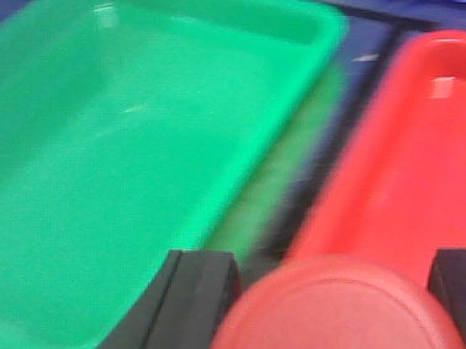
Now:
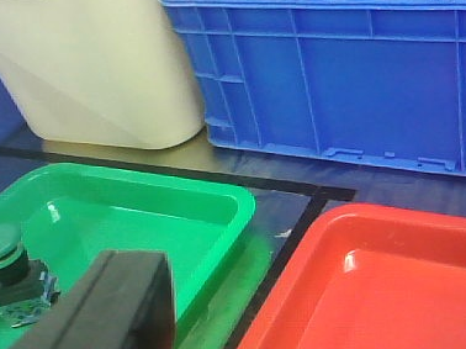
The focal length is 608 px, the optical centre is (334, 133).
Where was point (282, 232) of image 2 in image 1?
[360, 56]
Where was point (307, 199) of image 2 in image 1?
[385, 28]
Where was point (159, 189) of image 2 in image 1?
[233, 0]
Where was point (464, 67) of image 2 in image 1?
out of view
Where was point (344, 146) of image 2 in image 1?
out of view
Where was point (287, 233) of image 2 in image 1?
[370, 57]
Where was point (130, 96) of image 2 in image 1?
out of view
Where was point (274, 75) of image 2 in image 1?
out of view
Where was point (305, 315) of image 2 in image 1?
[405, 130]
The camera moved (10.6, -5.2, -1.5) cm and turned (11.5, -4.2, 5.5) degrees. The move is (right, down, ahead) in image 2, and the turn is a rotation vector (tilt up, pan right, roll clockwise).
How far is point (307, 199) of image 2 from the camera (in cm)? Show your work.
Match in image 1: (385, 28)
Lens distortion: small
Corrected for the turn = (385, 28) rotated by (-11.5, 4.2, -5.5) degrees = (425, 144)
Shift in x = 425 - 307 = 118 px
Pixels from centre = 425 - 334 = 91 px
Depth = (focal length * move right - pixels from centre * move ahead) / shift = (608 * 10.6 - 91 * (-1.5)) / 118 = (6444.8 - (-136.5)) / 118 = 6581.3 / 118 = 55.8 cm
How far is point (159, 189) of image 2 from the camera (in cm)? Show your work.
Match in image 1: (233, 0)
Lens distortion: small
Corrected for the turn = (233, 0) rotated by (-11.5, 4.2, -5.5) degrees = (274, 132)
Shift in x = 274 - 159 = 115 px
Pixels from centre = 274 - 334 = -60 px
Depth = (focal length * move right - pixels from centre * move ahead) / shift = (608 * 10.6 - (-60) * (-1.5)) / 115 = (6444.8 - 90) / 115 = 6354.8 / 115 = 55.3 cm
